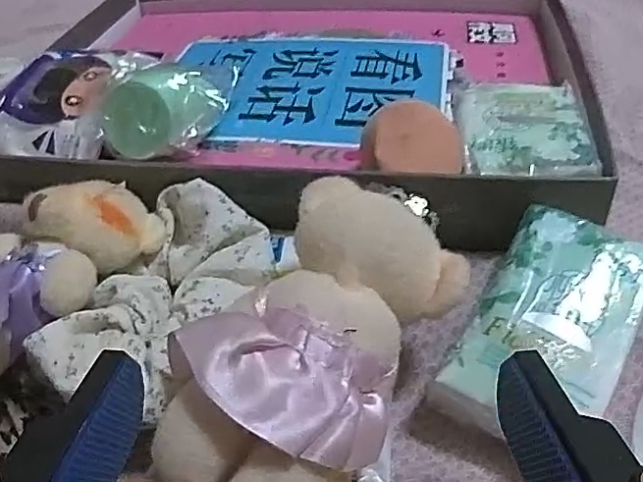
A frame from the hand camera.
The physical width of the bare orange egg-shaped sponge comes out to 37 millimeters.
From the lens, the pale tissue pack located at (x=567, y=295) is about 175 millimeters away.
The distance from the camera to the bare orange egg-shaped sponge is 220 millimeters.
